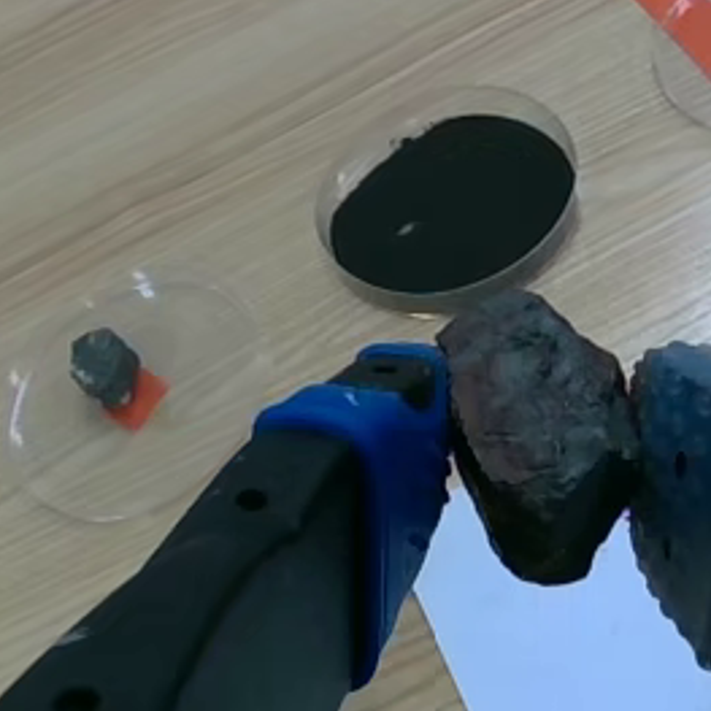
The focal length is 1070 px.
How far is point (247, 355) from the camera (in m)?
0.348
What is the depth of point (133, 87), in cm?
43.4
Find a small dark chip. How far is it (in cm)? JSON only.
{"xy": [101, 360], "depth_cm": 33.7}
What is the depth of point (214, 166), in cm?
39.8
